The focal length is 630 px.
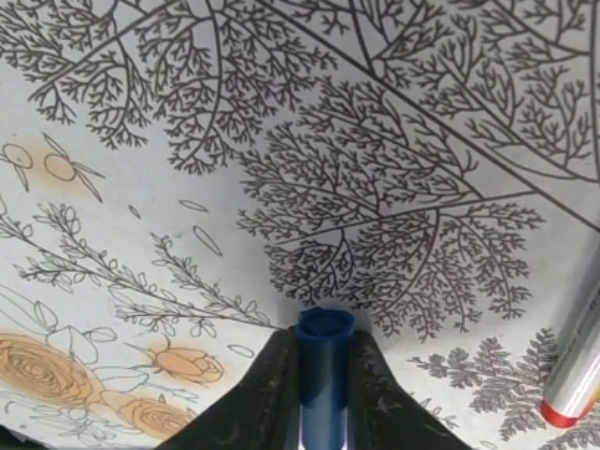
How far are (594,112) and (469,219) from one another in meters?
0.03

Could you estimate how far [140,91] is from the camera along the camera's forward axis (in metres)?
0.11

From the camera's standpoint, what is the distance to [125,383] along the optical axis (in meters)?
0.19

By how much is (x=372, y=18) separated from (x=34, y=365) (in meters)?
0.15

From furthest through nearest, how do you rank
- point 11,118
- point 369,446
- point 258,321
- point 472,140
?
1. point 258,321
2. point 11,118
3. point 472,140
4. point 369,446

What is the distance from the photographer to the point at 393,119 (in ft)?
0.34

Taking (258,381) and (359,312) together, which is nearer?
(258,381)

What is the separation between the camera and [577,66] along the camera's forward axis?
9.1 cm

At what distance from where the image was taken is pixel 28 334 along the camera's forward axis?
0.599 ft

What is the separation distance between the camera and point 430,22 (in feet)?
0.30

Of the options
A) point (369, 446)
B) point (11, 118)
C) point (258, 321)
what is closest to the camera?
point (369, 446)

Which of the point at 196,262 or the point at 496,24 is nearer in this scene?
the point at 496,24

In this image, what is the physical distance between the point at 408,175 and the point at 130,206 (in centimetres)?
5.9

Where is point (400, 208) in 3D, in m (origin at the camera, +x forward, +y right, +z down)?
(0.117, 0.019, -0.003)

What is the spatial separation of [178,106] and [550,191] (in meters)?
0.07

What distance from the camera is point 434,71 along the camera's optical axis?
9.7 cm

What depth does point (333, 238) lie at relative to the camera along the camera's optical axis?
126 mm

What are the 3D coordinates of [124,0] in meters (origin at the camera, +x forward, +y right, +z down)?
(0.102, -0.027, -0.035)

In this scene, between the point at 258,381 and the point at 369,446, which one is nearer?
the point at 369,446

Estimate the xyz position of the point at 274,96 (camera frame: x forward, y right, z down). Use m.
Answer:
(0.107, -0.004, -0.021)

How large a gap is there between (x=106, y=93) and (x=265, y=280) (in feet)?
0.17

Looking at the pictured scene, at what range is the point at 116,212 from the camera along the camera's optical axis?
0.14 m
